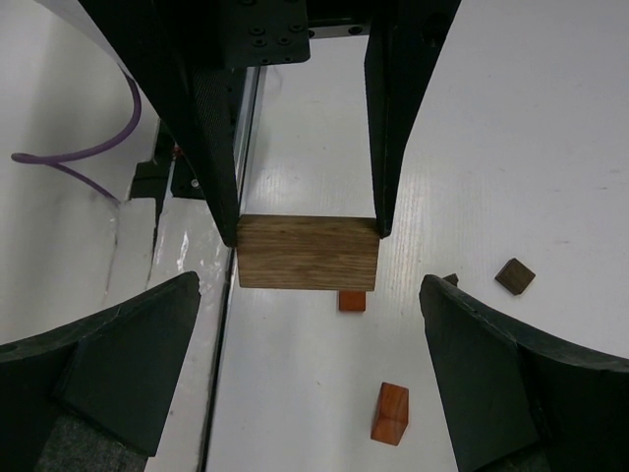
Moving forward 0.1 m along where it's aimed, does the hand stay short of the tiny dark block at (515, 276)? yep
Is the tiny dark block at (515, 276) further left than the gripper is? nope
